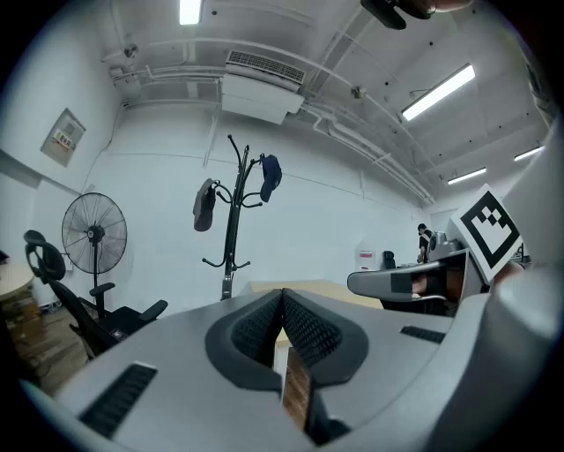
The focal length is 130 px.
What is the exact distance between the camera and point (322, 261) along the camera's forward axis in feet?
6.069

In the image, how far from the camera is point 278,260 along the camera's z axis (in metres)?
1.638

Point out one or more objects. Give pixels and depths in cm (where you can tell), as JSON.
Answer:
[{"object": "navy cap", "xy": [270, 175], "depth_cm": 71.2}, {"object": "smooth white wall", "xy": [352, 221], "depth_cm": 217.8}, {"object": "black office chair", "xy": [120, 318]}, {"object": "coat stand", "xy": [232, 221], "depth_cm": 68.6}, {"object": "gray cap", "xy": [204, 205], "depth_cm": 74.5}, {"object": "round wire-caged pedestal fan", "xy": [93, 237]}]

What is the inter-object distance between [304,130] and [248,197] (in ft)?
5.559

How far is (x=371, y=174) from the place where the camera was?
2.613 metres

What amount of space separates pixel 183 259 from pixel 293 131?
2.505m

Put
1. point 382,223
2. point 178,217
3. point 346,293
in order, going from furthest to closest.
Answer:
point 382,223 > point 178,217 > point 346,293

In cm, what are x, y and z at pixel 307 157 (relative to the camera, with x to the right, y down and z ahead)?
(42.0, -111.7, 205.1)

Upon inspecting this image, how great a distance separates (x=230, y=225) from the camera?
2.240ft

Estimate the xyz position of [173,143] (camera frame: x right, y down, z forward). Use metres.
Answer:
(-1.508, -1.132, 1.371)

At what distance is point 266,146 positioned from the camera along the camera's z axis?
1838 millimetres

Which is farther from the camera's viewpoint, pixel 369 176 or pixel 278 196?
pixel 369 176

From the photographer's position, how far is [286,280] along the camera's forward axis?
5.364ft

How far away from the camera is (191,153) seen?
4.764 ft

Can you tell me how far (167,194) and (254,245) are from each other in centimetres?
123.9

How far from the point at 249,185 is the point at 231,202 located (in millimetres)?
1056

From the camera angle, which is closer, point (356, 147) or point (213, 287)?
point (213, 287)

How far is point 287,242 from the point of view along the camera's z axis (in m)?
1.714
